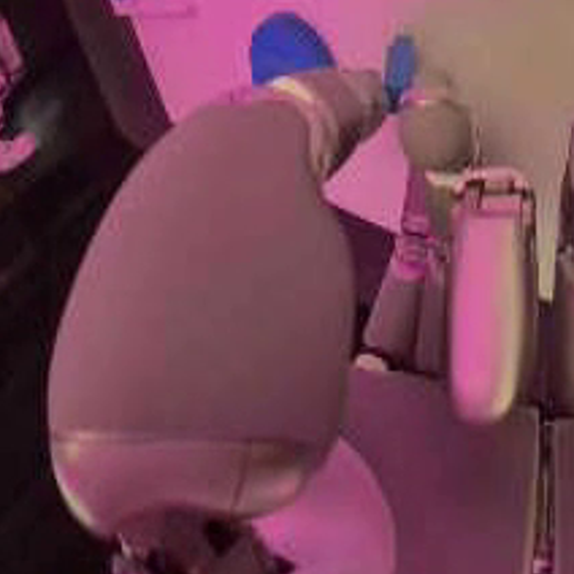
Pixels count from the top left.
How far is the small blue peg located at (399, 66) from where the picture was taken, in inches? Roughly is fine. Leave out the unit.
5
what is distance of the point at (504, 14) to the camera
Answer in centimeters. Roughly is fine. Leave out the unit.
9
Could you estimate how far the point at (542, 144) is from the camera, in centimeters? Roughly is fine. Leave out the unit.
11
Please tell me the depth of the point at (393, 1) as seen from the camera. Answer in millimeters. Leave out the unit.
119
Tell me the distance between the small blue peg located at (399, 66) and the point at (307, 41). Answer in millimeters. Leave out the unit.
58
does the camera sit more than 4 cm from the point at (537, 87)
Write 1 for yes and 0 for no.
1
